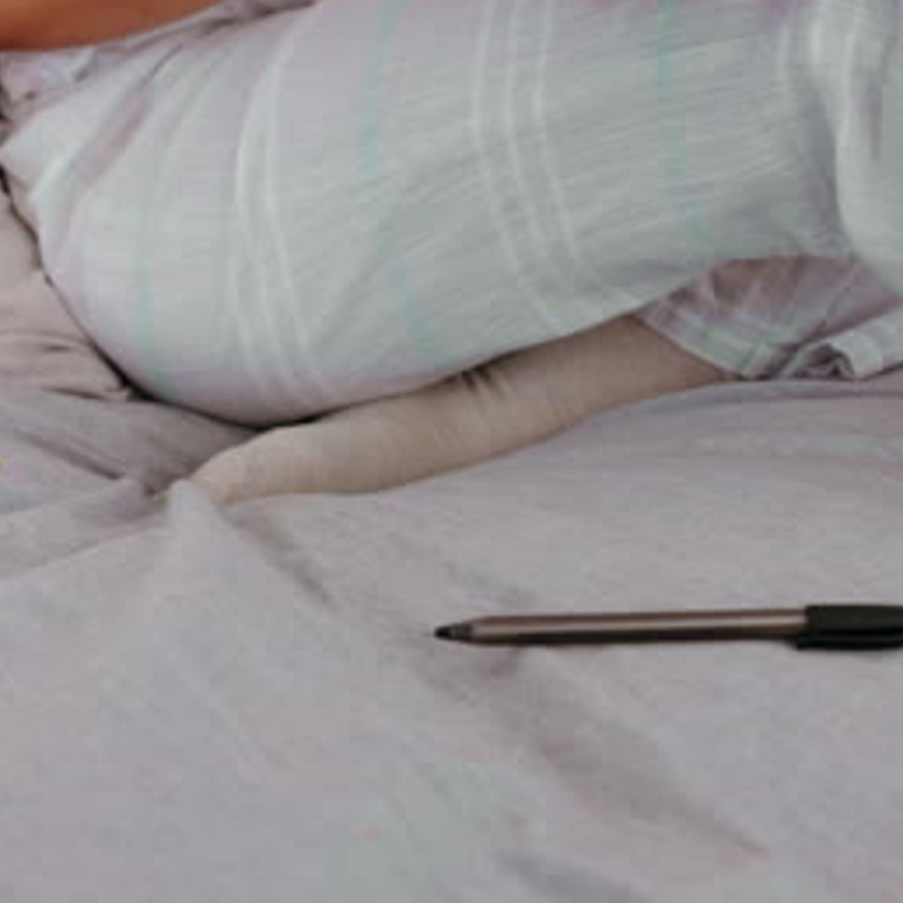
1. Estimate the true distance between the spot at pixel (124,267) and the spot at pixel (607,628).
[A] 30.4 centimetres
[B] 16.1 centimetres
[A]
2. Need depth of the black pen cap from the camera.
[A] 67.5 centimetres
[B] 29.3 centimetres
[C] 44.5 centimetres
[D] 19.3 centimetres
[A]
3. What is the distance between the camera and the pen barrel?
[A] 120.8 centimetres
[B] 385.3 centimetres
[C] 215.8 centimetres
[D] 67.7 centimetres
[D]
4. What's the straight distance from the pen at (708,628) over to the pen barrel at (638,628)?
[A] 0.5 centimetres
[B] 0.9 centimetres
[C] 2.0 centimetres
[C]
